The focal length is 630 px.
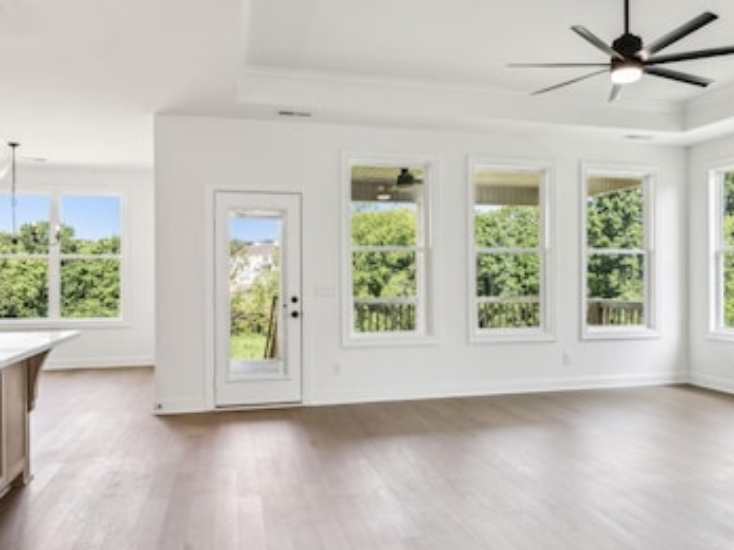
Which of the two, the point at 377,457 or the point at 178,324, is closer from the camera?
the point at 377,457

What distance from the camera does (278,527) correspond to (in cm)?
313

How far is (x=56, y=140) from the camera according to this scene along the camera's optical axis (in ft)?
23.0

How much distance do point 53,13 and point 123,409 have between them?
3.69 m

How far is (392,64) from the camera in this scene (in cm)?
533

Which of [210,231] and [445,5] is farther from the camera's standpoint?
[210,231]

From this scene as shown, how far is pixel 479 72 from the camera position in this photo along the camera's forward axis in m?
5.54

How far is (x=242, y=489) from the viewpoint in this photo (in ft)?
12.1

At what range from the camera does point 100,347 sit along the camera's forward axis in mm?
8792

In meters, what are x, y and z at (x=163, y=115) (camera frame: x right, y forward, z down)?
(-1.87, 5.82, -1.47)

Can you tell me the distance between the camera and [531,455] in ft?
14.1

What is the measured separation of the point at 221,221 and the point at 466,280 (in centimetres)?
254

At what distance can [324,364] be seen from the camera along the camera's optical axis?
6.12m

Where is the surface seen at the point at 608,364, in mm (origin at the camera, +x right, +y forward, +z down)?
(2674, 6889, 998)

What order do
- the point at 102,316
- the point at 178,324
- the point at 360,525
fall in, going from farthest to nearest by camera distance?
the point at 102,316, the point at 178,324, the point at 360,525

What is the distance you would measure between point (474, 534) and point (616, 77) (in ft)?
9.49

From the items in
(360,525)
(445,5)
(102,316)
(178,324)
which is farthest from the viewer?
(102,316)

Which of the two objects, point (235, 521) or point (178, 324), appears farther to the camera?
point (178, 324)

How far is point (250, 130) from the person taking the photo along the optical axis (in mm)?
5967

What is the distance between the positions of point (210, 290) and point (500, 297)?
302 centimetres

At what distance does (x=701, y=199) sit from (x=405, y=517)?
5.51m

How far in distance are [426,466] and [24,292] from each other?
6.91 metres

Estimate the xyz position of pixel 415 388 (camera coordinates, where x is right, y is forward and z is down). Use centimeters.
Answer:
(50, 633, 115)
